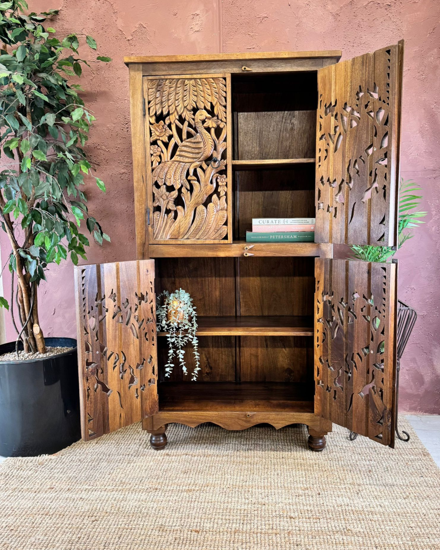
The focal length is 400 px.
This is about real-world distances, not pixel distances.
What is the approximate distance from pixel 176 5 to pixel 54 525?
2.84 metres

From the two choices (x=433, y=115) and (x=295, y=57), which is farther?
(x=433, y=115)

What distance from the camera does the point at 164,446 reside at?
7.47ft

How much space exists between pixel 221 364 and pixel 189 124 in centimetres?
146

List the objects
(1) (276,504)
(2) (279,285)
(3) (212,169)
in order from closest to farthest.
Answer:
(1) (276,504) < (3) (212,169) < (2) (279,285)

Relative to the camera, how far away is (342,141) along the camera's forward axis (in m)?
1.91

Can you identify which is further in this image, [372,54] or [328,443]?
[328,443]

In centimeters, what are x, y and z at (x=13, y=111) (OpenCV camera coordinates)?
(-103, -82, 200)

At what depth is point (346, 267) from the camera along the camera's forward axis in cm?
191

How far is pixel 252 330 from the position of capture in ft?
7.21

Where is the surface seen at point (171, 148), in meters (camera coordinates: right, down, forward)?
(-0.25, -0.66, 2.08)

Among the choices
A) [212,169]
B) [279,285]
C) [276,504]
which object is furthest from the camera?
[279,285]

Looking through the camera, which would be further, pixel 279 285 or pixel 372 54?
pixel 279 285

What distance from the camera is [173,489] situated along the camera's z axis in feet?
6.19

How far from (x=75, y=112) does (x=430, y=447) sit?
101 inches

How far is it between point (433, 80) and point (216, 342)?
2.07 m

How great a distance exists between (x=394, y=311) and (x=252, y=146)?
1293 millimetres

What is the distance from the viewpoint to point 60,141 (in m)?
2.56

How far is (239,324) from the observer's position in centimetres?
232

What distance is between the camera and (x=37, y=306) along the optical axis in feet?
8.57

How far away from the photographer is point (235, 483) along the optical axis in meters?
1.92

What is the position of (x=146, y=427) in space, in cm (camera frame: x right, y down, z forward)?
(-40, 83, 220)

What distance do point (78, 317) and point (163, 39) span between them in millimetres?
1799
